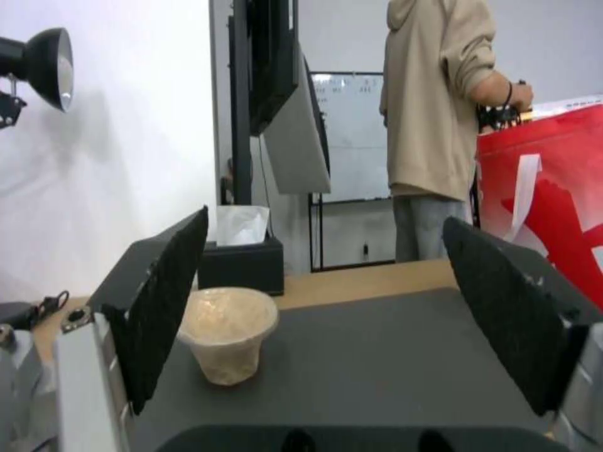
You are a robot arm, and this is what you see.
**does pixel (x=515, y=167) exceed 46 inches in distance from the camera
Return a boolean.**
False

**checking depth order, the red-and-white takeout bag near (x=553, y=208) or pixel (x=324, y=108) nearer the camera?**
The red-and-white takeout bag near (x=553, y=208)

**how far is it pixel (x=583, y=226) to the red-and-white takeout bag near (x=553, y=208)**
About 1.7 inches

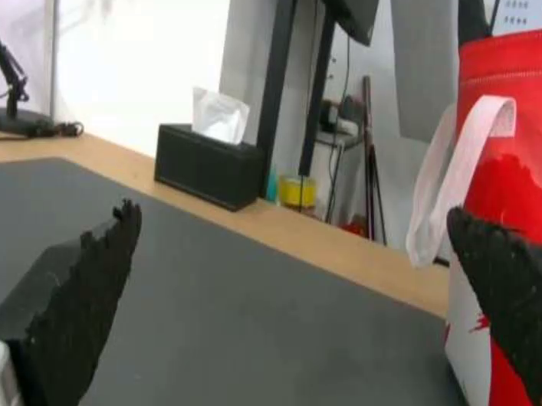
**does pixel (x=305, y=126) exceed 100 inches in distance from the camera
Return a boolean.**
False

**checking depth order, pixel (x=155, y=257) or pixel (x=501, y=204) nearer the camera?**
Pixel (x=501, y=204)

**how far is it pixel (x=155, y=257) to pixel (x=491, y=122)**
About 16.3 inches

